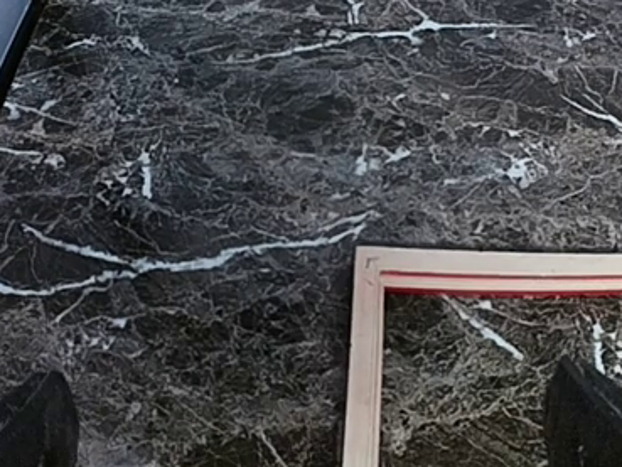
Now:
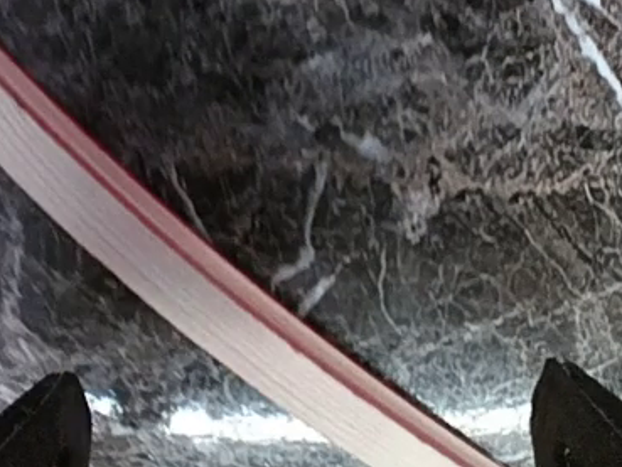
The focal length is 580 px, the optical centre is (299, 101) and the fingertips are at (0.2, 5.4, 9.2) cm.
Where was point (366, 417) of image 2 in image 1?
out of view
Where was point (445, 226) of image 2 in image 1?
[417, 444]
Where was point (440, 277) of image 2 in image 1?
out of view
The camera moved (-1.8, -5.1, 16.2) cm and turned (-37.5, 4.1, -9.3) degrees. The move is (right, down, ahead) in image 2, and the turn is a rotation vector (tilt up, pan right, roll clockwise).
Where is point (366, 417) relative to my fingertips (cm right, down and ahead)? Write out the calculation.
Match in image 1: out of view, so can't triangulate
Depth by eye ~ 16.3 cm
Right of the camera ~ 2.1 cm
Down from the camera ~ 9.9 cm
Offset = (right, down, depth) - fingertips = (2.1, 9.9, 16.3) - (0.2, 5.4, 9.2) = (1.9, 4.5, 7.1) cm
Would closing now pinch that exact spot? no
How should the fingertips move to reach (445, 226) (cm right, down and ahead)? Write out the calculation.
Match in image 1: (417, 444)
Lens distortion: too large to triangulate
Depth by eye ~ 17.3 cm
Right of the camera ~ 4.6 cm
Down from the camera ~ 3.9 cm
Offset = (right, down, depth) - fingertips = (4.6, 3.9, 17.3) - (0.2, 5.4, 9.2) = (4.4, -1.5, 8.1) cm
Would closing now pinch that exact spot? no
